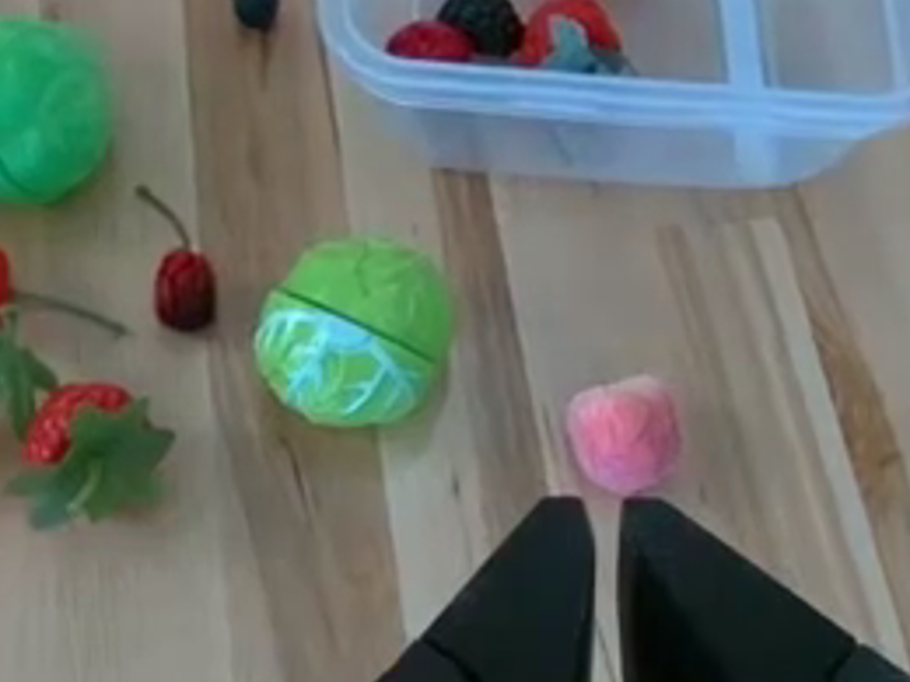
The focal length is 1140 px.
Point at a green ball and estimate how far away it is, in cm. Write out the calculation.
Pixel: (15, 99)
Edges: (15, 19), (15, 201)
Apparent size = 201 - 19 = 182 px
True size ≈ 4.9 cm
Distance from the camera = focal length × true size / apparent size = 1140 × 4.9 / 182 = 30.7 cm
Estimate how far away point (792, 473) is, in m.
0.324
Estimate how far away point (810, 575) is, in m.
0.313
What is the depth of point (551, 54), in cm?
35.5
